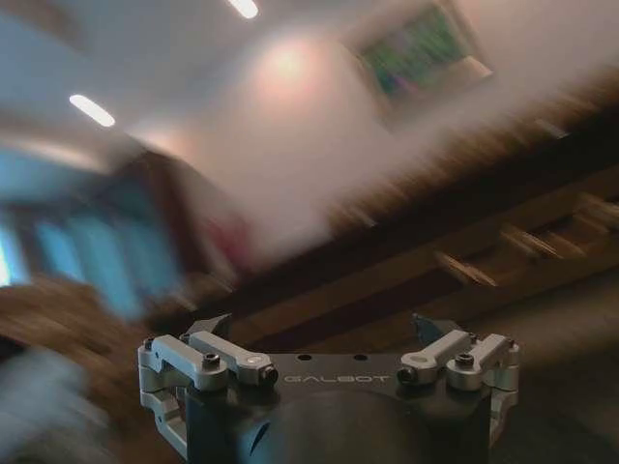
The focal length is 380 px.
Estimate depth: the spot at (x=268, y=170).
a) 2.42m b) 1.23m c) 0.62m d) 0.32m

a)

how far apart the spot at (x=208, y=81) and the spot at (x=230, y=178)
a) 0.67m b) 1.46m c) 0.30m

a)

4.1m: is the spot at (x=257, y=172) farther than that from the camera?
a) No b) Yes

a)

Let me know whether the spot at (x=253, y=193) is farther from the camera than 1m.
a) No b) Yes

b)

